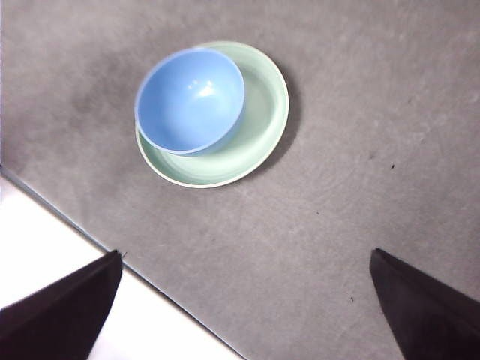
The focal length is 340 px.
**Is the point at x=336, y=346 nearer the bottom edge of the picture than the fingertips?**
yes

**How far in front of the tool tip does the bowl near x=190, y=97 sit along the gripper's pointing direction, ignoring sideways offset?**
about 13.6 in

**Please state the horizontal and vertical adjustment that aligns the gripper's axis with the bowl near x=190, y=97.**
2.8 in left / 0.4 in up

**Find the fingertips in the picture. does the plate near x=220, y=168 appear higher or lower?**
higher

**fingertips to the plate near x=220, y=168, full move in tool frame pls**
1.2 in left / 2.5 in down / 11.1 in forward

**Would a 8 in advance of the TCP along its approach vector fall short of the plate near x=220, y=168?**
yes

